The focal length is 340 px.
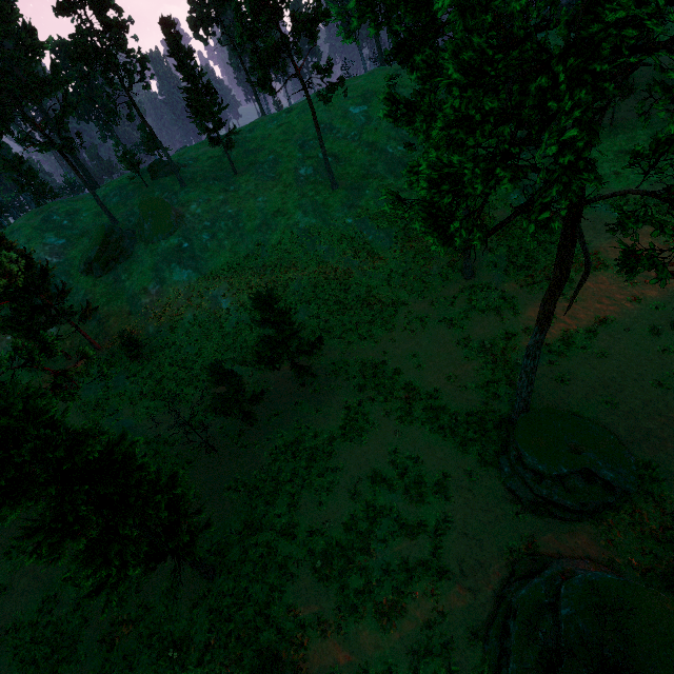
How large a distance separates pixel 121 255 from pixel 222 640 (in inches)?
1560

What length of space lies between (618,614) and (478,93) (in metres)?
15.8

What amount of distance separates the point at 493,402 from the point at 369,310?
13.0 meters

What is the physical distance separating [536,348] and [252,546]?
58.3 feet

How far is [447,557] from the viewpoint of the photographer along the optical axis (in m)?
16.1

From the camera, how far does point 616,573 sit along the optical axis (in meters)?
13.7

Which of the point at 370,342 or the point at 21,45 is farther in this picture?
the point at 21,45

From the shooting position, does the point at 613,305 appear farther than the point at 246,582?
Yes

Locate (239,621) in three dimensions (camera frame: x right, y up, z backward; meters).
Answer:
(-4.65, -13.59, -16.08)

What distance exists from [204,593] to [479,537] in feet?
45.9

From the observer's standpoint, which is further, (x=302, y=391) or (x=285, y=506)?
(x=302, y=391)

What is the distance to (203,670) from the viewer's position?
15.1m

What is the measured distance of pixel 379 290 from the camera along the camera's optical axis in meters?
31.5

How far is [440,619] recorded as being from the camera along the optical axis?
1459cm

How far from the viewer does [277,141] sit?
5000 centimetres

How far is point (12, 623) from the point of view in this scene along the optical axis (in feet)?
58.1

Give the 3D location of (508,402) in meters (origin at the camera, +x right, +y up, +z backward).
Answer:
(10.58, -4.07, -20.83)

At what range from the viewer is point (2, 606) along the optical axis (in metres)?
18.5

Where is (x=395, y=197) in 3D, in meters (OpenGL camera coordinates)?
(1.50, 3.58, -8.65)

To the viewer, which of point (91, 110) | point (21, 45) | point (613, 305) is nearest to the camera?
point (613, 305)

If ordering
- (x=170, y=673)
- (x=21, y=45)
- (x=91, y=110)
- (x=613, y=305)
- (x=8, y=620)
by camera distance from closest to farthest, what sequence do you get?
(x=170, y=673) < (x=8, y=620) < (x=613, y=305) < (x=21, y=45) < (x=91, y=110)

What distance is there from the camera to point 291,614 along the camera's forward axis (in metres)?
15.9

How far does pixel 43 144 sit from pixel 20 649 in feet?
218
